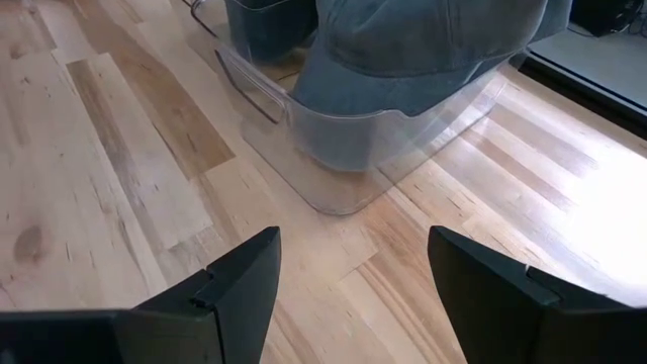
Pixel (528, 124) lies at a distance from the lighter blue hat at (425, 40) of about 182 millimeters.
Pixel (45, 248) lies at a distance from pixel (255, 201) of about 146 millimeters.
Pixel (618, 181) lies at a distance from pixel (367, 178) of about 216 millimeters.
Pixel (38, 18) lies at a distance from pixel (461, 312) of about 576 millimeters.
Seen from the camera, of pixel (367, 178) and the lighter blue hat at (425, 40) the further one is pixel (367, 178).
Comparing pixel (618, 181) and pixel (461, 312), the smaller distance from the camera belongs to pixel (461, 312).
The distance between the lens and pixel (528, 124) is 317 millimeters.
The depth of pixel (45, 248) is 225 millimeters.
